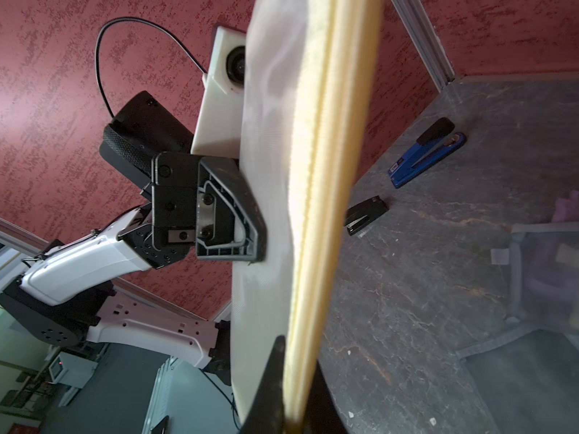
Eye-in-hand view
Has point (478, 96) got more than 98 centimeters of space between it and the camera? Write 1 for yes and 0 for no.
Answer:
0
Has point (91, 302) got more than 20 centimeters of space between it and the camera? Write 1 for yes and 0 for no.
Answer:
1
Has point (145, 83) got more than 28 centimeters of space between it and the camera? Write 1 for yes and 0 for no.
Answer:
1
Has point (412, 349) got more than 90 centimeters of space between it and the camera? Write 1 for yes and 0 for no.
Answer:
0
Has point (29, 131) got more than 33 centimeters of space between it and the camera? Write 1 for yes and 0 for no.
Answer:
1
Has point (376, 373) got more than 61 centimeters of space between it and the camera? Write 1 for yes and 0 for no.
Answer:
0
